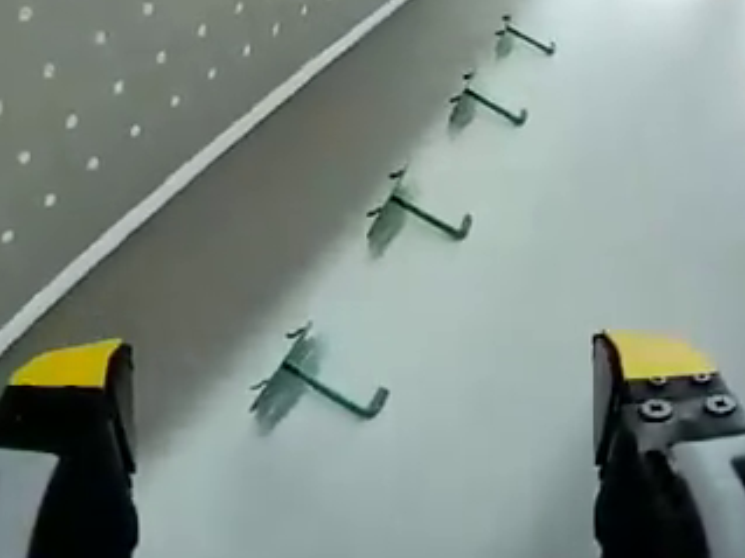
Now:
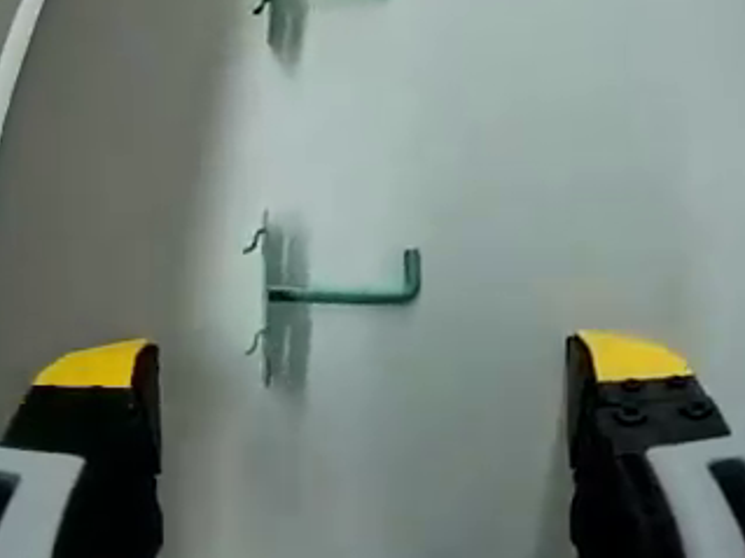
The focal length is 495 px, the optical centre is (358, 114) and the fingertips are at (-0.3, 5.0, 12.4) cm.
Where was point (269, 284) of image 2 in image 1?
[287, 359]
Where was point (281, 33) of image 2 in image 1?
[378, 235]
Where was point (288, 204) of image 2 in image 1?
[325, 329]
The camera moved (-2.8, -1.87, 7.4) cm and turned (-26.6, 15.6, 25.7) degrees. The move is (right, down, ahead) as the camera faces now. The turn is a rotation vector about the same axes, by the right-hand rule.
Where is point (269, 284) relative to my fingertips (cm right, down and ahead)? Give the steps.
In image 1: (287, 359)
Lens distortion: too large to triangulate
Estimated depth ≈ 12.7 cm
Right of the camera ≈ -2.4 cm
Down from the camera ≈ 4.6 cm
Offset = (right, down, depth) − fingertips = (-2.4, 4.6, 12.7) − (-0.3, 5.0, 12.4) = (-2.1, -0.4, 0.3) cm
Is that point where the fingertips would close? maybe
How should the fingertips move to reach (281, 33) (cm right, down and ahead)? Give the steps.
In image 1: (378, 235)
Lens distortion: too large to triangulate
Estimated depth ≈ 15.5 cm
Right of the camera = (x − centre x) × depth / focal length = (281 − 358) × 15.5 / 495 = -2.4 cm
Down from the camera = (y − centre y) × depth / focal length = (33 − 114) × 15.5 / 495 = -2.5 cm
Offset = (right, down, depth) − fingertips = (-2.4, -2.5, 15.5) − (-0.3, 5.0, 12.4) = (-2.1, -7.5, 3.1) cm
Is that point where the fingertips would close? no
